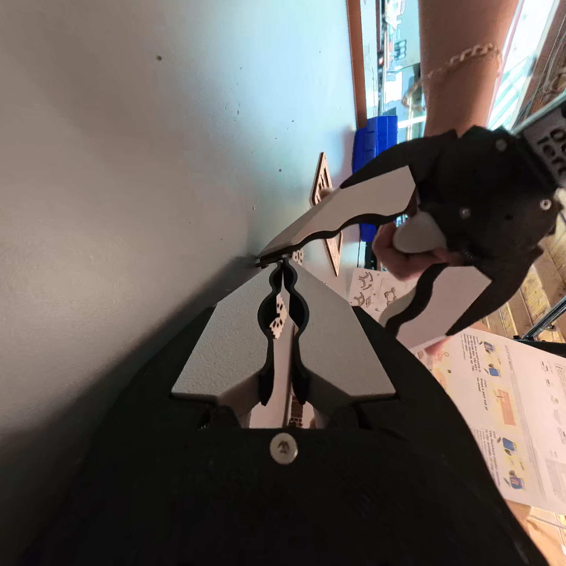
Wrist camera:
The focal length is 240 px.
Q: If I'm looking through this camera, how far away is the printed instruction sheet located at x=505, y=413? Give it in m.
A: 0.438
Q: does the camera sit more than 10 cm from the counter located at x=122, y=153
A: No
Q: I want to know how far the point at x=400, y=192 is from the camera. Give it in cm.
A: 13.7
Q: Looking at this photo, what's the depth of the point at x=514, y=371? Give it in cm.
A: 48.3
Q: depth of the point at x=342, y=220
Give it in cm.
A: 13.8
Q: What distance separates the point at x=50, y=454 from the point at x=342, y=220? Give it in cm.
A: 14.5
